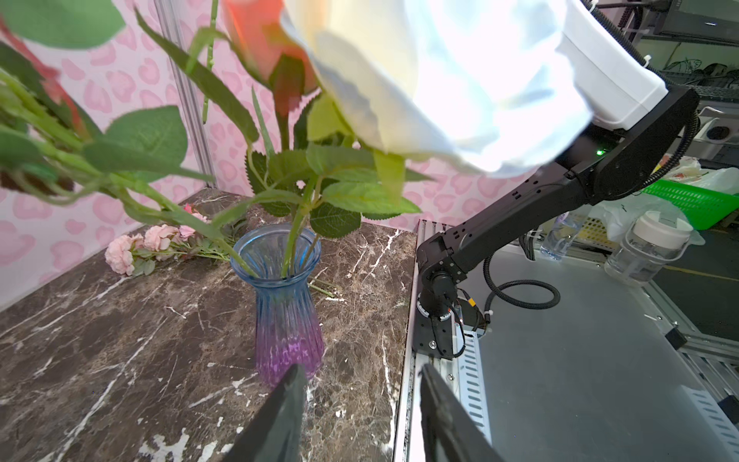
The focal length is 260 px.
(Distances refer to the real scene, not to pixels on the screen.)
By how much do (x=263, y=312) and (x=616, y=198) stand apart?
0.450 metres

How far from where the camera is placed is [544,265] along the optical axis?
665mm

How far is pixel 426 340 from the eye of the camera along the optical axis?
18.19 inches

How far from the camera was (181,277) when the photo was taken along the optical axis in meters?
0.548

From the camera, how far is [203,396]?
1.237ft

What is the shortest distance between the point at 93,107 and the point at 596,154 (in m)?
0.928

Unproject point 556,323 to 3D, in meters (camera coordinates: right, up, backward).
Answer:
(0.399, -0.178, -0.526)

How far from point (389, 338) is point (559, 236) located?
52.4 cm

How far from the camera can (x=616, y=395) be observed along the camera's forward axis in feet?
1.380

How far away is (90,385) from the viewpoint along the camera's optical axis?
0.377m

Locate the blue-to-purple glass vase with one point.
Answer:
(286, 303)

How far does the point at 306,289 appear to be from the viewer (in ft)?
1.050

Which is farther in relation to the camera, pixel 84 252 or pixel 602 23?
pixel 84 252

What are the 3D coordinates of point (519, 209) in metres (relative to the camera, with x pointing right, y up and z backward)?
(0.222, 0.027, -0.364)

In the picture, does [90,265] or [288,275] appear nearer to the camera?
[288,275]

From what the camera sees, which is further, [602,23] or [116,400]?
[116,400]

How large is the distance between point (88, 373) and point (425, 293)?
0.547m

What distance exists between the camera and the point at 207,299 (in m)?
0.511
